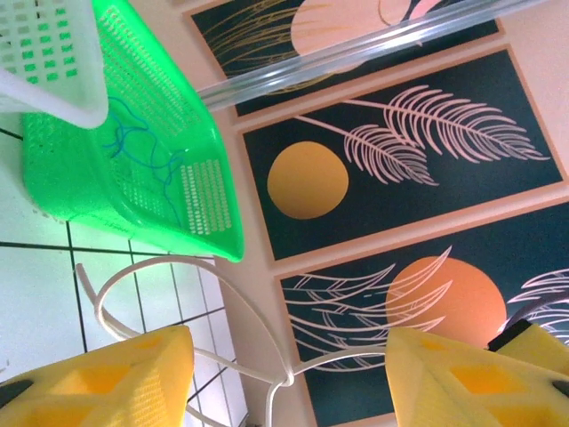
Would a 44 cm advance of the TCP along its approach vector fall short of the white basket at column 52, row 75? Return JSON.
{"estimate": false}

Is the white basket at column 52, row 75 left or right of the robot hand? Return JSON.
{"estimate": "left"}

